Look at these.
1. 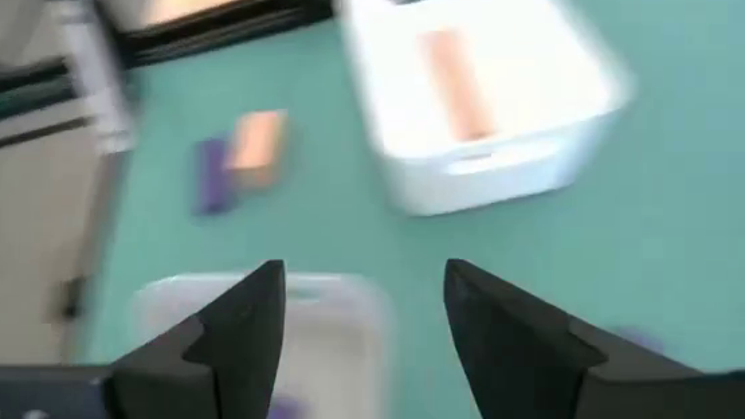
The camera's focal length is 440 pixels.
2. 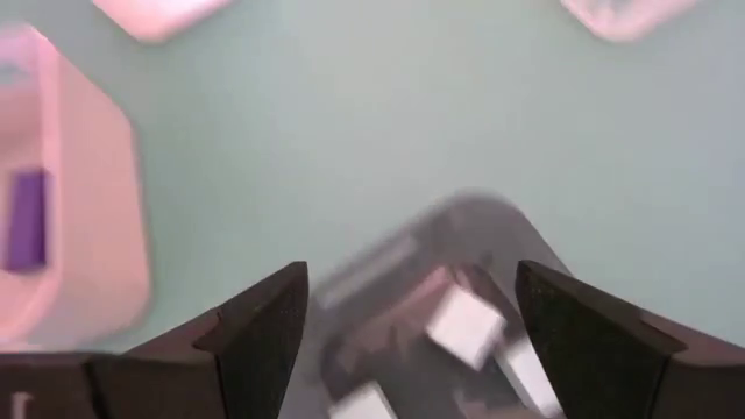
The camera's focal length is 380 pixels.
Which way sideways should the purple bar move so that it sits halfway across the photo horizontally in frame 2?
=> Right.
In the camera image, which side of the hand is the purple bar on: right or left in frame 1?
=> Left.
